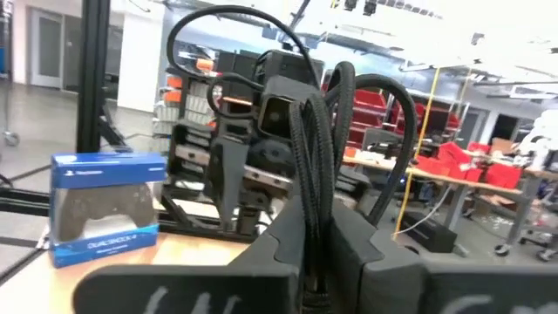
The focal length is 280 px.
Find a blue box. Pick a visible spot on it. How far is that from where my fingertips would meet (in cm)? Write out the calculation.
Where the fingertips would meet: pixel (306, 206), depth ≈ 10.9 cm
Blue box: pixel (103, 213), depth ≈ 49.4 cm
Forward = object depth − fingertip depth = 49.4 − 10.9 = 38.5 cm
Right of the fingertips ≈ -32.3 cm
Down from the fingertips ≈ 7.9 cm
Straight-line distance = √(forward² + right² + down²) = √(38.5² + (-32.3)² + 7.9²) = 50.9 cm
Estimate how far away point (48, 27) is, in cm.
471.2
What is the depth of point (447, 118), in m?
3.73
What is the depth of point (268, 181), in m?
0.26
